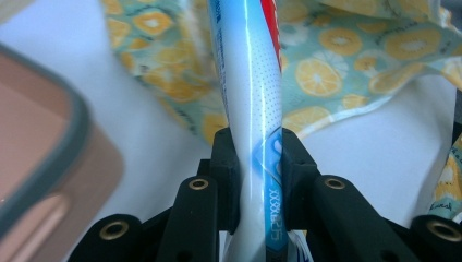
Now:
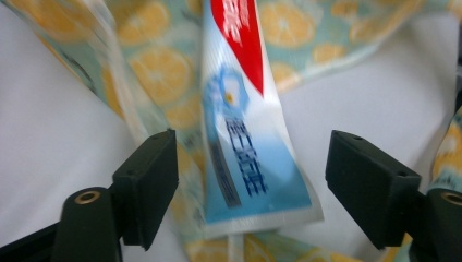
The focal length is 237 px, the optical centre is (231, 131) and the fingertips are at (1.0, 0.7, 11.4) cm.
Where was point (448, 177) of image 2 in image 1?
[449, 203]
